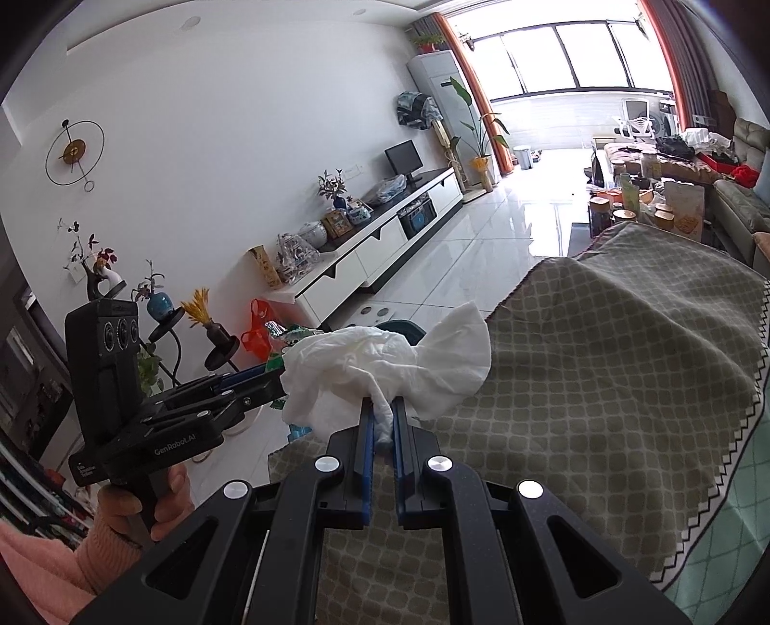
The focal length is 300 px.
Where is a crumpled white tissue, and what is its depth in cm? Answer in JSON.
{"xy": [385, 365], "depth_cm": 12.2}
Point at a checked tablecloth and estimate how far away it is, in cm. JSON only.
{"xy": [625, 384], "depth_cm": 13.6}
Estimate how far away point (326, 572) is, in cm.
13.6
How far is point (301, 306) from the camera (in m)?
1.572
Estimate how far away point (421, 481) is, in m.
0.072
